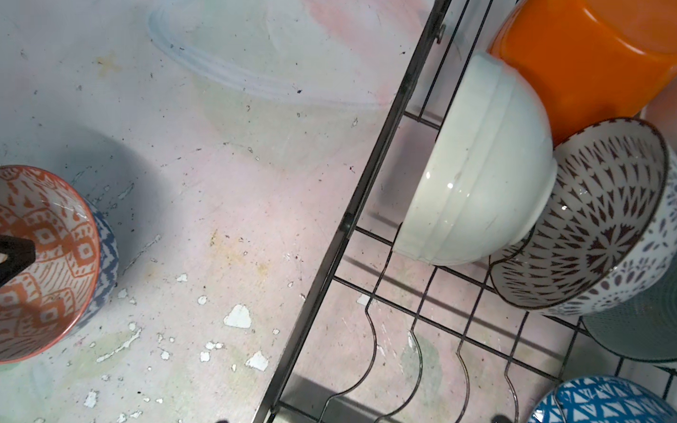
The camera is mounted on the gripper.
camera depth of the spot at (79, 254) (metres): 0.239
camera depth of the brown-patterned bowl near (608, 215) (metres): 0.197
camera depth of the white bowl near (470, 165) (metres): 0.148
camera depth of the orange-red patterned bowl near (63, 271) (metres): 0.237
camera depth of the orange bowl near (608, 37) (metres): 0.174
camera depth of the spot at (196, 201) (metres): 0.276
